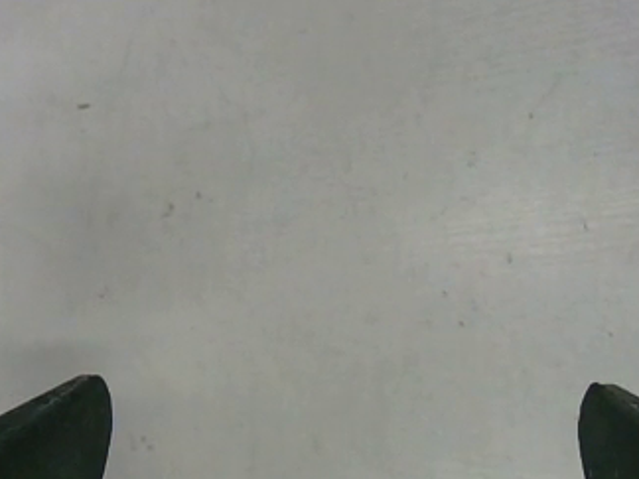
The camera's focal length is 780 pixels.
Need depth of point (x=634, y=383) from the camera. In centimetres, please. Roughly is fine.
around 33 centimetres
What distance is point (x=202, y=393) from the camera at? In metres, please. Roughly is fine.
around 0.47 metres
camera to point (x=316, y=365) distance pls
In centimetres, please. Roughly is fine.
around 43 centimetres
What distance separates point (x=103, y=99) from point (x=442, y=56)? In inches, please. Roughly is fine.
around 10 inches
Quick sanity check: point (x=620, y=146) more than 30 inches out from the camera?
no
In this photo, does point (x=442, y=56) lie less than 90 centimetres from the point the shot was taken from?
yes
